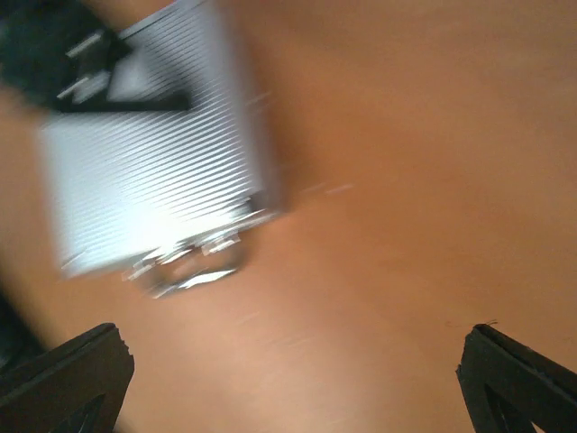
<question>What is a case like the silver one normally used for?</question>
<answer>Storing and carrying things.</answer>
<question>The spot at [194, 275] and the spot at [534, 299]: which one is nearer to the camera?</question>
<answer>The spot at [534, 299].</answer>
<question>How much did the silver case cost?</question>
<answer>Can't tell from the photo.</answer>
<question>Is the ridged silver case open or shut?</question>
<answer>The ridged silver case looks shut.</answer>
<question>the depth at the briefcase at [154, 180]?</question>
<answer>30.7 cm.</answer>
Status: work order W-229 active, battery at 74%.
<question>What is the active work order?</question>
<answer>W-229</answer>
